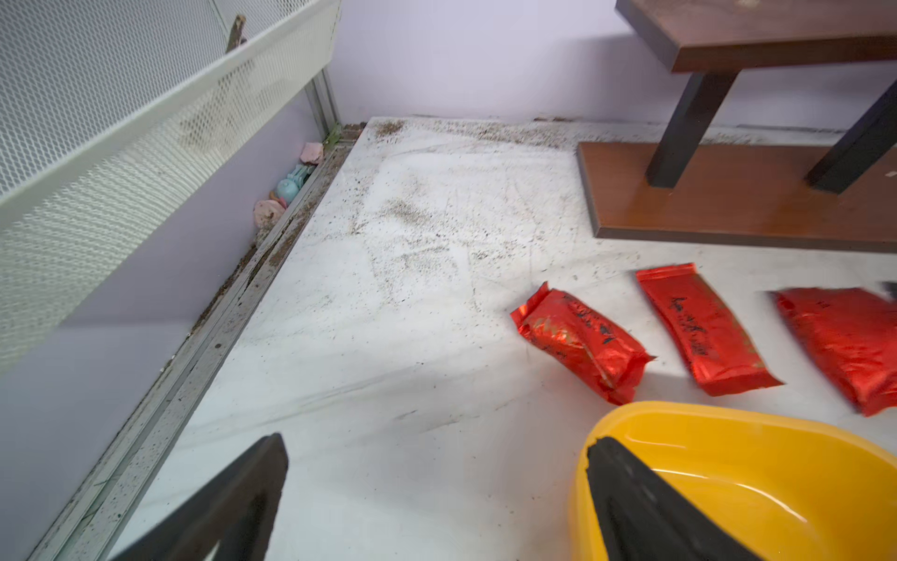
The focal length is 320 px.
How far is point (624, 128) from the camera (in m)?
0.447
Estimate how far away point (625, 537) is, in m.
0.082
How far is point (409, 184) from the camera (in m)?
0.403
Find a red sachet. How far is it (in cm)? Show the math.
Position in the image: (558, 324)
Edges: (564, 365), (602, 316)
Apparent size = sqrt((602 - 564)^2 + (365 - 316)^2) = 62 px
Real size ≈ 4.8 cm
Distance from the camera = focal length * real size / apparent size = 320 * 4.8 / 62 = 24.8 cm
